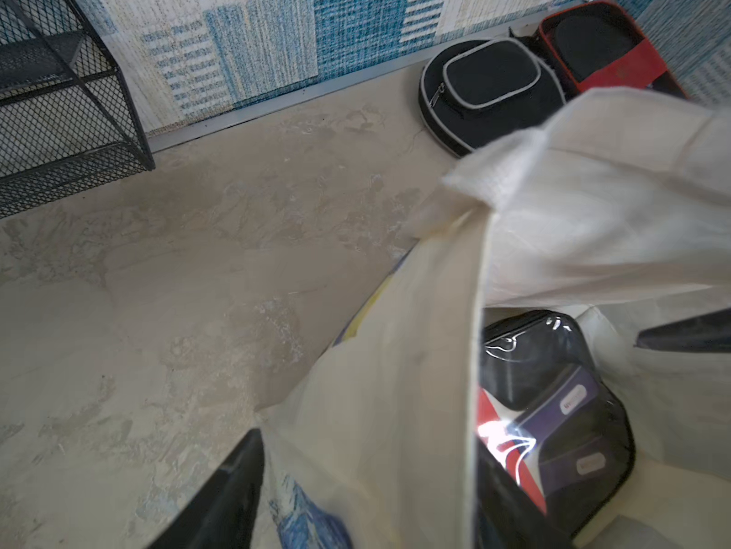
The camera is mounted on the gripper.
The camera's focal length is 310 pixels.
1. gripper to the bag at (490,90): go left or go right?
right
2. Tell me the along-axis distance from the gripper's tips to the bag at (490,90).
approximately 39.8 cm
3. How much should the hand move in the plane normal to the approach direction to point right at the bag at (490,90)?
17.1 cm right, then 9.9 cm up
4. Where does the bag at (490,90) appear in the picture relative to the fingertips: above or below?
above
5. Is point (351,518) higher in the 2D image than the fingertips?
no
